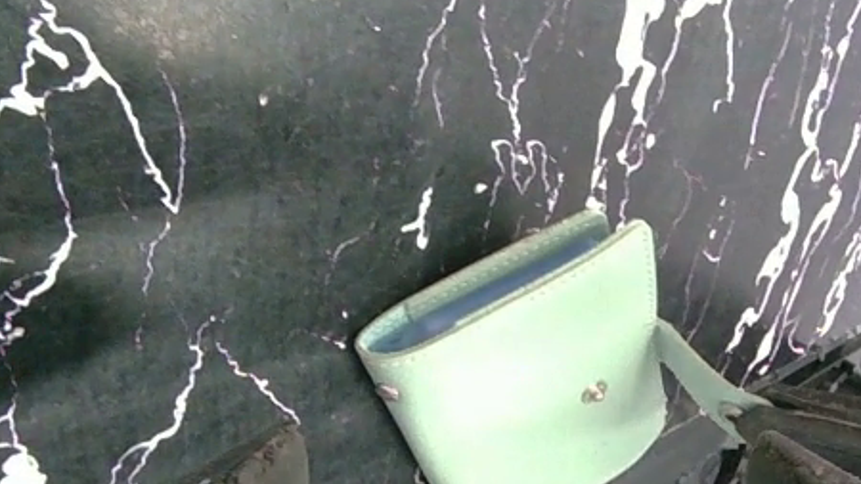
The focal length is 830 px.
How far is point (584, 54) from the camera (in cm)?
21.8
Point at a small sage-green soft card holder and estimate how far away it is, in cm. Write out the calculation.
Pixel: (513, 360)
Opposite edges: (411, 443), (655, 316)
Apparent span = √((655 − 411)² + (443 − 316)²) = 275 px
True span ≈ 7.9 cm
Depth = focal length × true span / apparent span = 830 × 7.9 / 275 = 23.8 cm
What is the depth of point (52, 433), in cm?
15.7
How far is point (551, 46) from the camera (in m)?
0.208
